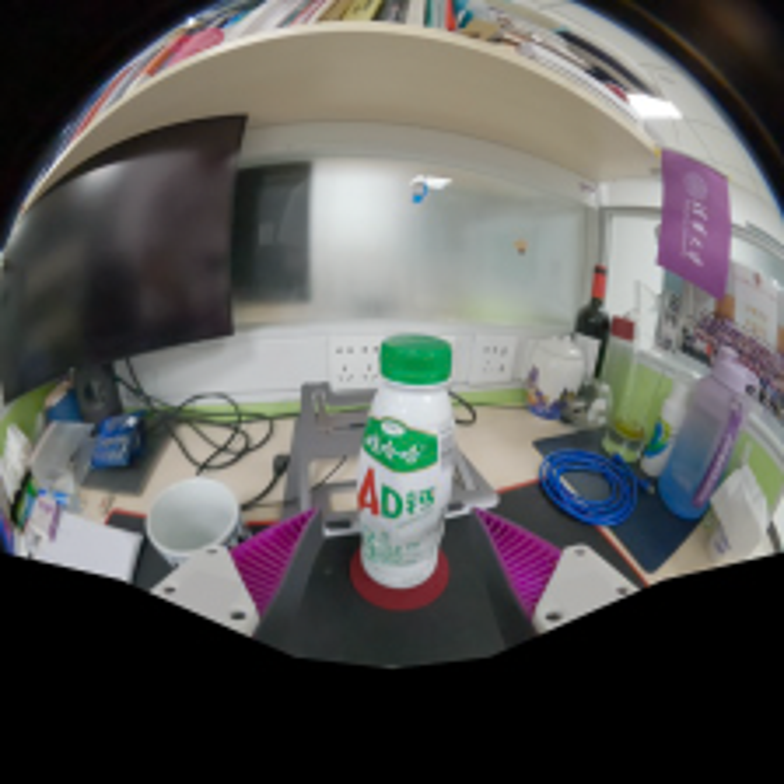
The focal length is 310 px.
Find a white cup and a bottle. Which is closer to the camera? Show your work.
White cup: pixel (190, 516), depth ≈ 19.1 cm
Bottle: pixel (407, 460), depth ≈ 15.2 cm
Depths: 15.2 < 19.1
Answer: bottle
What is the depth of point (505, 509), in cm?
31.4
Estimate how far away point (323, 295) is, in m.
0.451
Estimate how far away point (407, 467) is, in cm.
15.3
